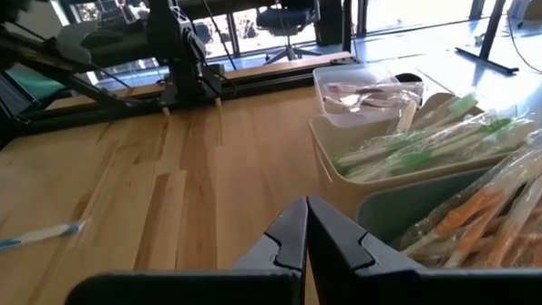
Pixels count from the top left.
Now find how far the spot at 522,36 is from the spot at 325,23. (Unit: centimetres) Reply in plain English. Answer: A straight line from the spot at 325,23 to the spot at 522,36 would be 212.4 centimetres long.
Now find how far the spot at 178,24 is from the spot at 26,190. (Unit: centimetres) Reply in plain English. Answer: A straight line from the spot at 26,190 to the spot at 178,24 would be 35.5 centimetres long.
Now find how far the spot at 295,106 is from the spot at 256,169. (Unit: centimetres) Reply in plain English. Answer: A straight line from the spot at 256,169 to the spot at 295,106 would be 19.7 centimetres long.
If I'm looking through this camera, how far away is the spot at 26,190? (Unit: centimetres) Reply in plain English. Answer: Along the camera's viewing axis, the spot at 26,190 is 45.1 centimetres out.
